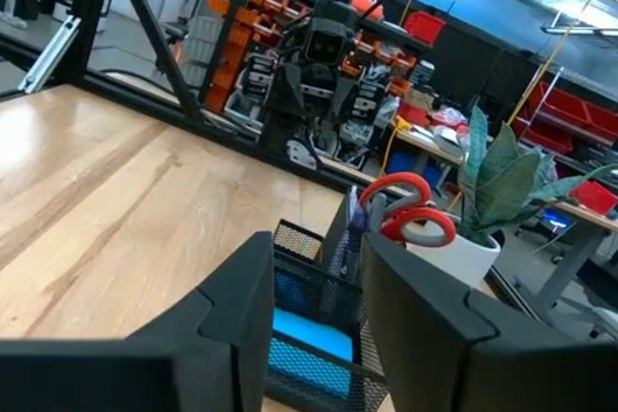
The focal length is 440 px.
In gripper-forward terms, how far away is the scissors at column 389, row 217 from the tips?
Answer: Roughly 0.223 metres
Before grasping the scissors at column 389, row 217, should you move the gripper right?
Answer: Yes
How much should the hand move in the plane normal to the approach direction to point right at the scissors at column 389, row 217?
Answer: Right by 0.084 metres, down by 0.101 metres
